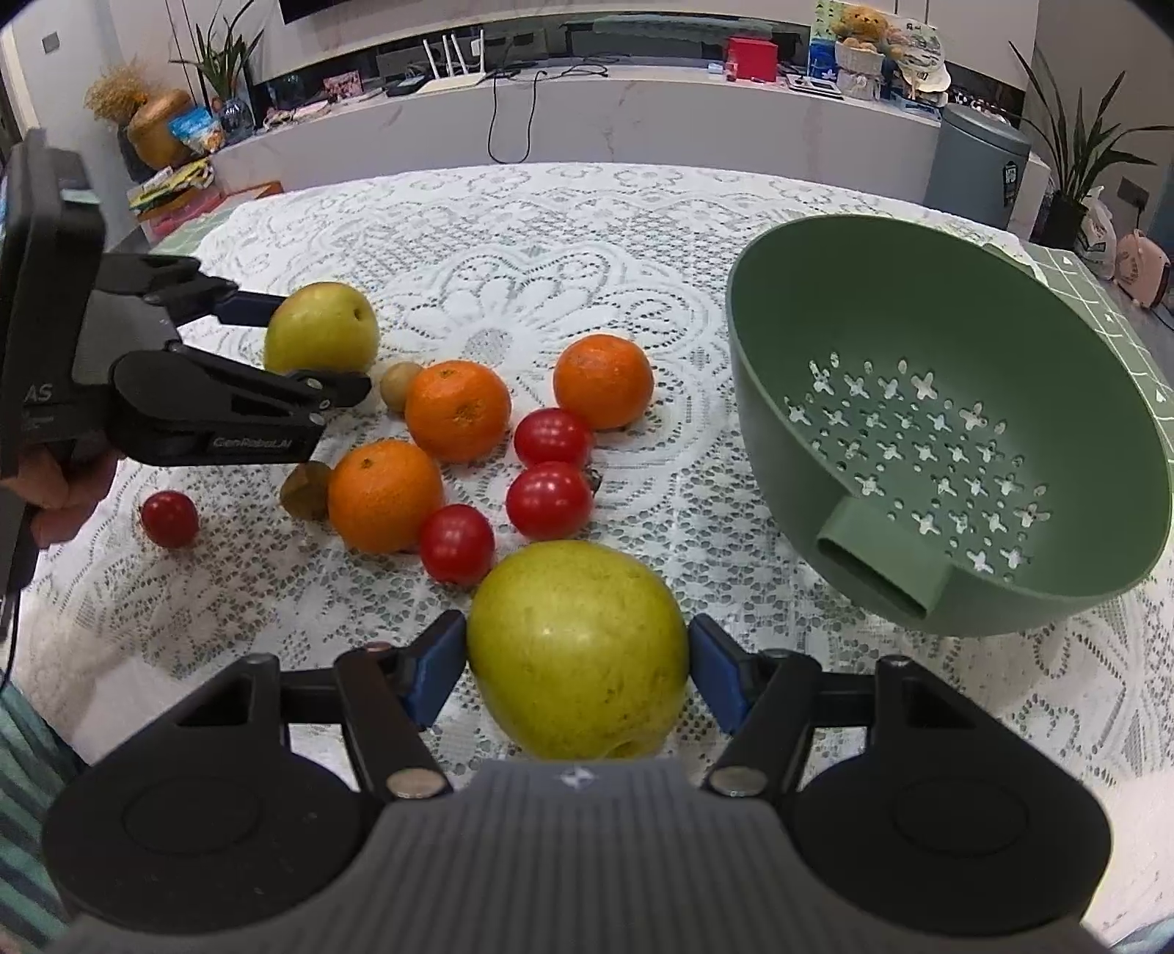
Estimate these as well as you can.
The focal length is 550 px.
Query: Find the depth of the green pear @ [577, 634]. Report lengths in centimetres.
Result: That's 12cm.
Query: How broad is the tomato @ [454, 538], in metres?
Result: Just about 0.03m.
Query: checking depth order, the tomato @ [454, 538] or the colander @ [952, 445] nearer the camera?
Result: It looks like the tomato is nearer.
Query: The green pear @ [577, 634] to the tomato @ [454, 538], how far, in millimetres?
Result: 88mm or so.
